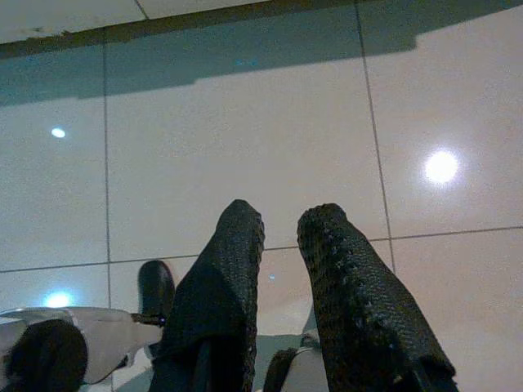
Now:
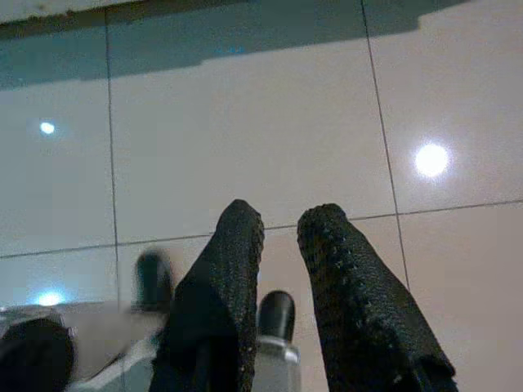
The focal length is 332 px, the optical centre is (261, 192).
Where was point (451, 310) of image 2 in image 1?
[445, 338]
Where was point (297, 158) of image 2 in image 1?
[290, 179]
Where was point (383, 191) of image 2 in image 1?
[377, 214]
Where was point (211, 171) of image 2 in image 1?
[203, 191]
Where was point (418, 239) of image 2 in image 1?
[412, 264]
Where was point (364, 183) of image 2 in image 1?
[358, 205]
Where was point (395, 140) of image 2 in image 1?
[389, 161]
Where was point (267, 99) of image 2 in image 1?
[261, 118]
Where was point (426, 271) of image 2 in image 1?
[420, 297]
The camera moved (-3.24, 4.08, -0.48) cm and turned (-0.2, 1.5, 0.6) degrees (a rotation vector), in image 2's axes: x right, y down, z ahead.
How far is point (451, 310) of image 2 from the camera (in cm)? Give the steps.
Match in image 1: (445, 338)
Lens distortion: small
Without the rotation = (445, 338) rotated by (0.2, -1.5, -0.6) degrees = (435, 333)
Shift in y = 333 - 310 = 23 px
Pixels from centre = 333 - 192 = 141 px
Depth = (focal length * move down - pixels from centre * move ahead) / shift = (332 * 4.08 - 141 * (-0.48)) / 23 = (1354.56 - (-67.68)) / 23 = 1422.24 / 23 = 61.8 cm
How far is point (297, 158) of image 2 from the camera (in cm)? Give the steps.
Match in image 1: (290, 179)
Lens distortion: small
Without the rotation = (290, 179) rotated by (0.2, -1.5, -0.6) degrees = (281, 178)
Shift in y = 178 - 158 = 20 px
Pixels from centre = 178 - 192 = -14 px
Depth = (focal length * move down - pixels from centre * move ahead) / shift = (332 * 4.08 - (-14) * (-0.48)) / 20 = (1354.56 - 6.72) / 20 = 1347.84 / 20 = 67.4 cm
